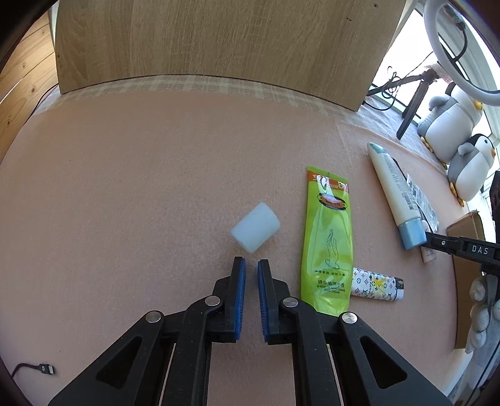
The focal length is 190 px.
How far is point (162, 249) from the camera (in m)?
0.12
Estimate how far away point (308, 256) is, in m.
0.13
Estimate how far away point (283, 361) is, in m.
0.10
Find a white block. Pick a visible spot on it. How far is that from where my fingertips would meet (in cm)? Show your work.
Where the fingertips would meet: pixel (250, 263), depth ≈ 13.1 cm
White block: pixel (254, 226), depth ≈ 12.5 cm
Forward = object depth - fingertip depth = 12.5 - 13.1 = -0.6 cm
Right of the fingertips ≈ 0.3 cm
Down from the fingertips ≈ -2.6 cm
Straight-line distance = √(forward² + right² + down²) = √((-0.6)² + 0.3² + (-2.6)²) = 2.7 cm
